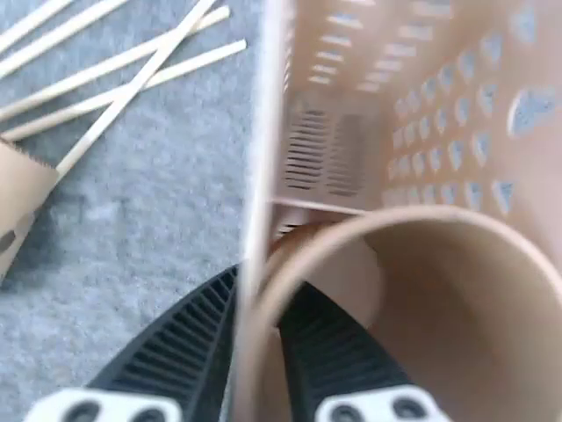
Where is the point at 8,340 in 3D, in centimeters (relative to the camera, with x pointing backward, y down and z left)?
(-22.7, 7.4, 16.1)

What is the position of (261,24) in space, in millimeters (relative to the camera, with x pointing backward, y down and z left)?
(-244, -115, 17)

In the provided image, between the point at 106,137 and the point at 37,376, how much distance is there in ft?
0.472

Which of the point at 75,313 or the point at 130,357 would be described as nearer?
the point at 130,357

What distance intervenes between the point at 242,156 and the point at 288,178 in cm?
3.1

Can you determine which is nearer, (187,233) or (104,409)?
(104,409)

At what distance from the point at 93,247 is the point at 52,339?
0.189 feet

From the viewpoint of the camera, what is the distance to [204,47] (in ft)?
0.787

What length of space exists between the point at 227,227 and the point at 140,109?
0.087 m

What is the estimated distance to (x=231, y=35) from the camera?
242mm

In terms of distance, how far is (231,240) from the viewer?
240mm

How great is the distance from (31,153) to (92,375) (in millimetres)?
134

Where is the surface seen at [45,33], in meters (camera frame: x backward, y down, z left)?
(-0.230, -0.103, 0.142)

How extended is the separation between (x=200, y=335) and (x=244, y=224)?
0.475 feet

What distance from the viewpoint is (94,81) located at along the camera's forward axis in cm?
23.3

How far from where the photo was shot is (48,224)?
0.752ft

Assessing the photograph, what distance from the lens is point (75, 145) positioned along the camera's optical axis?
0.232 meters

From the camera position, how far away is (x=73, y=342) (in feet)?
0.756

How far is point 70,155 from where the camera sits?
0.231 m

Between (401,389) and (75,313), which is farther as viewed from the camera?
(75,313)

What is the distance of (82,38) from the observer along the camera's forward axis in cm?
23.3
